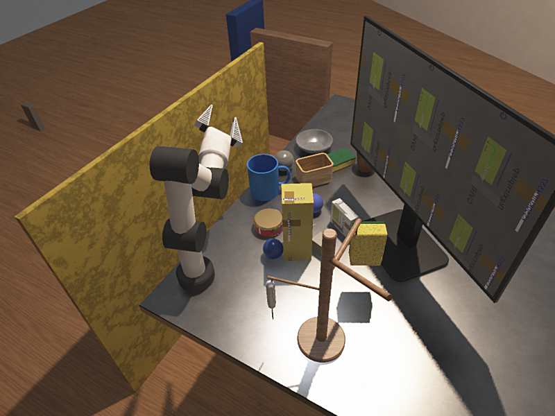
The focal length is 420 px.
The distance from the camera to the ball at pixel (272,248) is 1.065 m.
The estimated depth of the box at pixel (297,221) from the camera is 0.992 m.
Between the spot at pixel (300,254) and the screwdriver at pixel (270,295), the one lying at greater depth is the spot at pixel (300,254).
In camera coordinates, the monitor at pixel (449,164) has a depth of 0.838 m.
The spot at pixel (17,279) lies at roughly 2.232 m from the camera.
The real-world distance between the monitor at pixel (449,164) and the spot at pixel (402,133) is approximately 0.162 m.
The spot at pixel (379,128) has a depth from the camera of 1.048 m.
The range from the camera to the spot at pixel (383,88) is 0.983 m.
